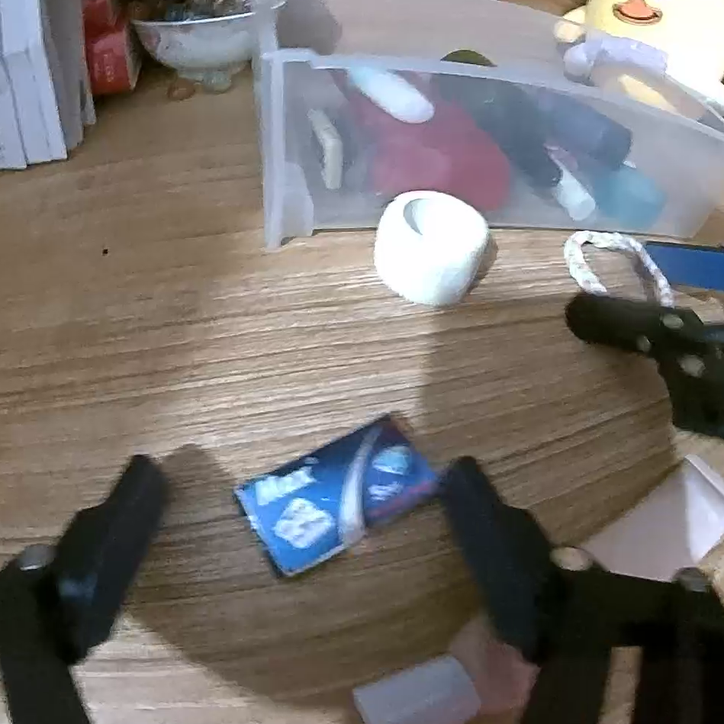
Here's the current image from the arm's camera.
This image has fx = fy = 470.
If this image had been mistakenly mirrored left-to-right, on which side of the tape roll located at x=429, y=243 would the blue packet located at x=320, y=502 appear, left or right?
Right.
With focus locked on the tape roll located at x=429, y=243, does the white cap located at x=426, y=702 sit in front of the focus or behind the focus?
In front of the focus.
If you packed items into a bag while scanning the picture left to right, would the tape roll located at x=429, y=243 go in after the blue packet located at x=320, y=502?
Yes.
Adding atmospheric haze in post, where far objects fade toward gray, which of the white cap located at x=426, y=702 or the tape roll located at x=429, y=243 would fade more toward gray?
The tape roll.
